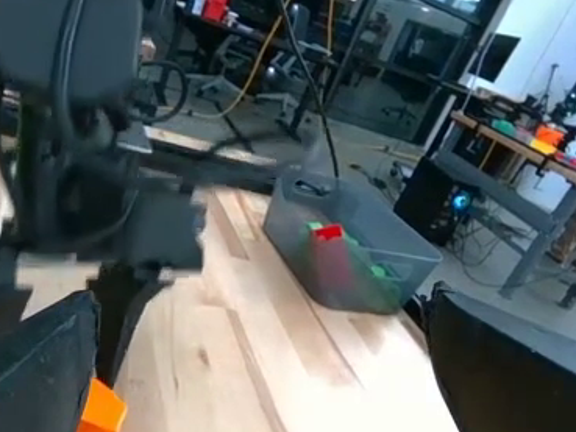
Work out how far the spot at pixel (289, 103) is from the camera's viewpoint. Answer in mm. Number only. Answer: 5168
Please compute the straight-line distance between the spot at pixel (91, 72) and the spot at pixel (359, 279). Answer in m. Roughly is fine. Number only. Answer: 0.39
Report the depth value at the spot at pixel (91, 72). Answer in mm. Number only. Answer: 202
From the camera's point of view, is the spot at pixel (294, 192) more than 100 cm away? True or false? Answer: False.
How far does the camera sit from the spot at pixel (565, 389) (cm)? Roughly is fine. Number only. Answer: 7
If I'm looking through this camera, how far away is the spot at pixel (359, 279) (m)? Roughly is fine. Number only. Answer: 0.54
